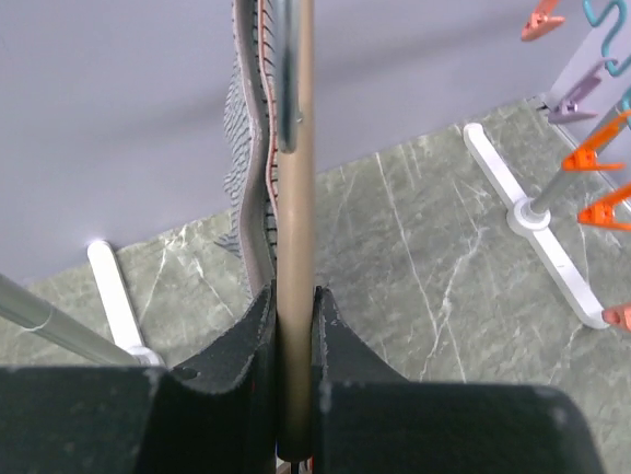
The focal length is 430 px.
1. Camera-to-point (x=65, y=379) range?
3 cm
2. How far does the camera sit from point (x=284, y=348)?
9 cm
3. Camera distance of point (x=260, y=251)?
15 cm
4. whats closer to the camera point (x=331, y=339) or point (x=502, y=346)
Point (x=331, y=339)
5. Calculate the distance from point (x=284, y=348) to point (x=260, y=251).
7 cm
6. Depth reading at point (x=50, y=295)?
57 cm
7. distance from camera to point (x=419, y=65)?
58 cm
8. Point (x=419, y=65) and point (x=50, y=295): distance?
58 cm
